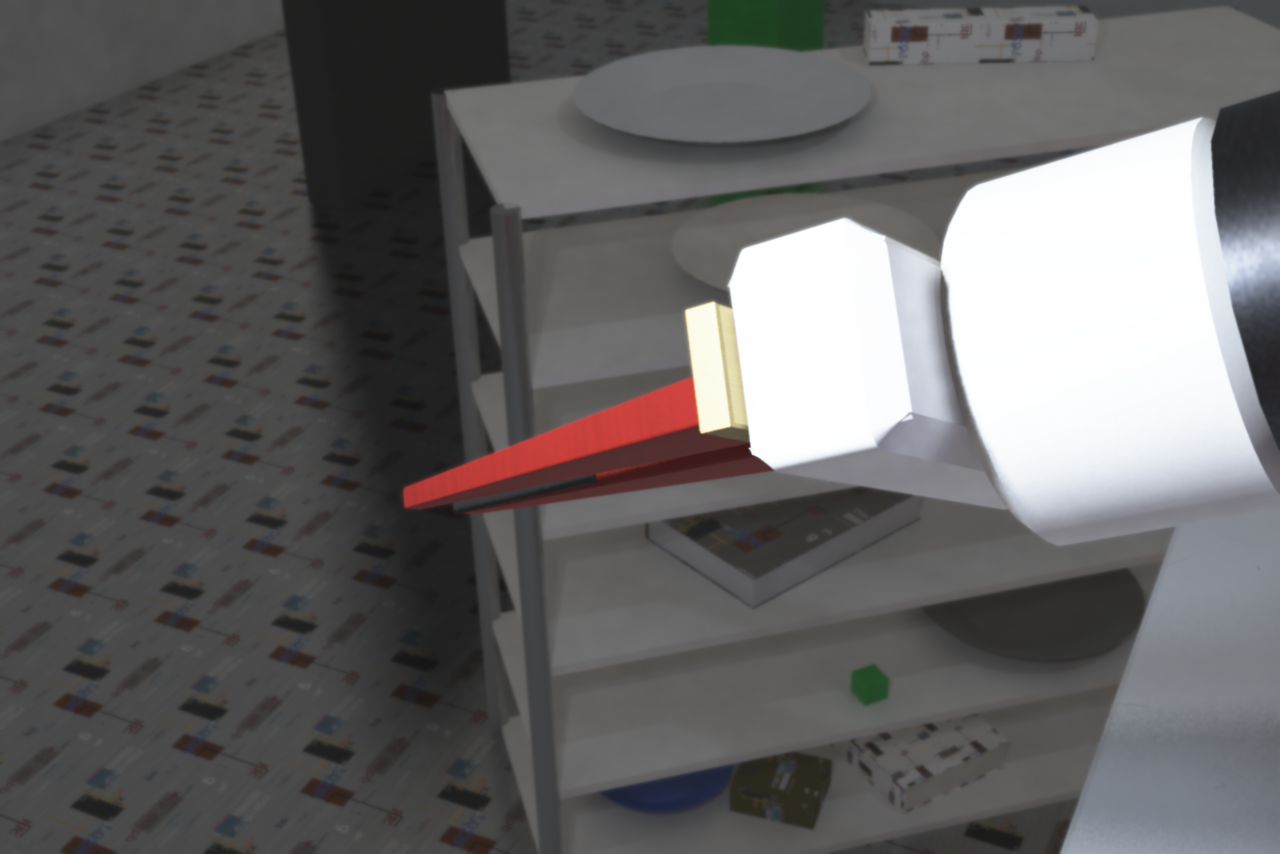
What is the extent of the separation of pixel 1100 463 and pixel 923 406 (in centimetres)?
2.8

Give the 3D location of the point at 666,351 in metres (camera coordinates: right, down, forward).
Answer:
(0.020, -0.057, 1.211)

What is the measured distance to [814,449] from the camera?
22.9 cm

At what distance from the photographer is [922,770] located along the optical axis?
5.050 feet

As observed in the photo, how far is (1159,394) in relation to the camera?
8.82 inches

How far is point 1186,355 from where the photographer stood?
221 millimetres

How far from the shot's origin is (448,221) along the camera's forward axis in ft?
4.527

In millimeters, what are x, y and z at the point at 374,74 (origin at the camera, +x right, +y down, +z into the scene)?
(-473, -628, 2881)

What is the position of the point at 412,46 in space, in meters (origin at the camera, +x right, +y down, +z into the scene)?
(-0.418, -0.699, 2.972)

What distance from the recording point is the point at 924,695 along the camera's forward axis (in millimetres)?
1479

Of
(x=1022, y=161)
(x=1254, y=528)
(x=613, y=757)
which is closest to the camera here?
(x=1254, y=528)

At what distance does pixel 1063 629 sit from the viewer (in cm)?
155.1

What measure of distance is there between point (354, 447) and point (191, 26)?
1.828 metres

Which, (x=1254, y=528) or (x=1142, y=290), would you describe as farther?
(x=1254, y=528)

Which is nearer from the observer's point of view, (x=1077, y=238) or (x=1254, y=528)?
(x=1077, y=238)

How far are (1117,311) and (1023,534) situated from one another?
4.181ft

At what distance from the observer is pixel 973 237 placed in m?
0.242

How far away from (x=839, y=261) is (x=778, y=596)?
3.863 ft

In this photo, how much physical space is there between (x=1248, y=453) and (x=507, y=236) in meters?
0.912

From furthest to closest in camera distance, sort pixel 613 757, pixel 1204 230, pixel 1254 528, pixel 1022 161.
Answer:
pixel 1022 161
pixel 613 757
pixel 1254 528
pixel 1204 230

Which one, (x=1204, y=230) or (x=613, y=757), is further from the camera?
(x=613, y=757)

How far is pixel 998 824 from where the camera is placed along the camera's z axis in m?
1.533
